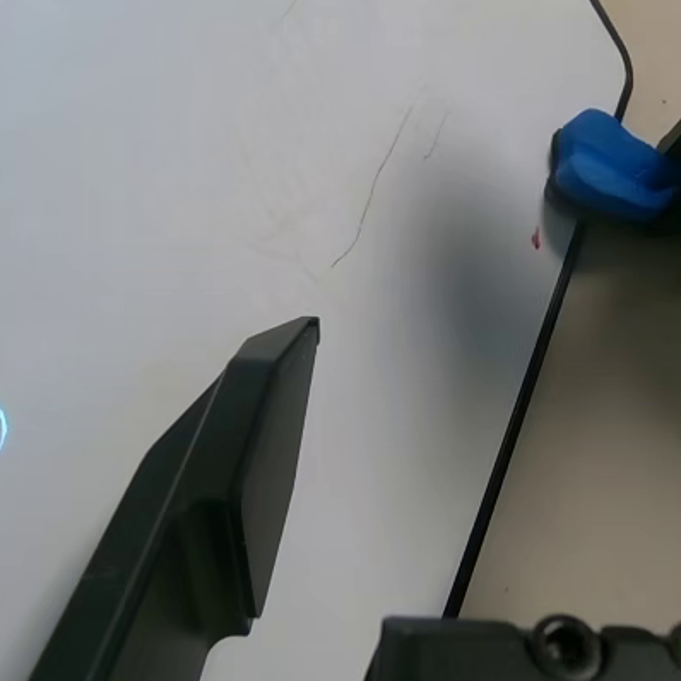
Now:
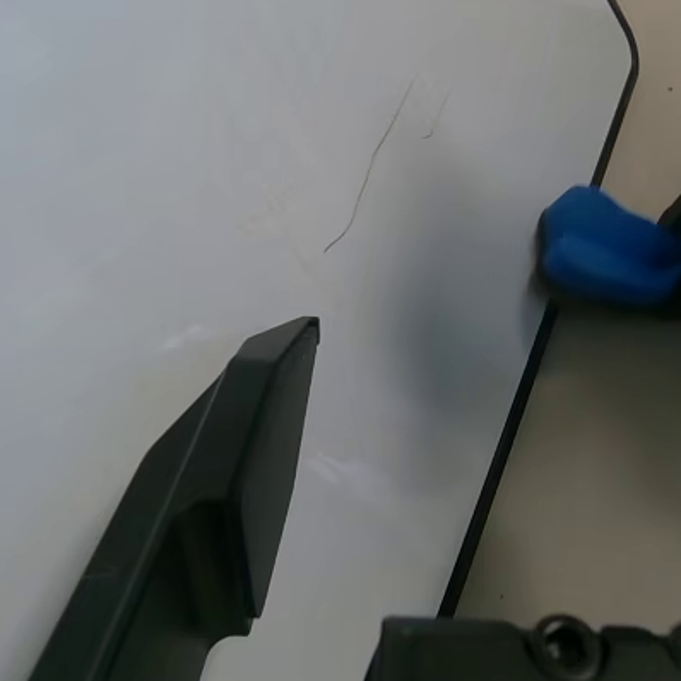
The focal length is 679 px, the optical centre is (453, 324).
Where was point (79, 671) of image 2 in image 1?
on the gripper
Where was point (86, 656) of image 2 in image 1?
on the gripper
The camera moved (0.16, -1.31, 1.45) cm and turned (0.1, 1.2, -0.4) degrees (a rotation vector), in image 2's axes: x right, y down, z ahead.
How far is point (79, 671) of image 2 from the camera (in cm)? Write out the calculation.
In image 1: it moves with the camera, so can't triangulate
Estimated depth ~ 5.9 cm
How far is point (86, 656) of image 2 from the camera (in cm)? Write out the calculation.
In image 1: it moves with the camera, so can't triangulate
Estimated depth ~ 6.0 cm
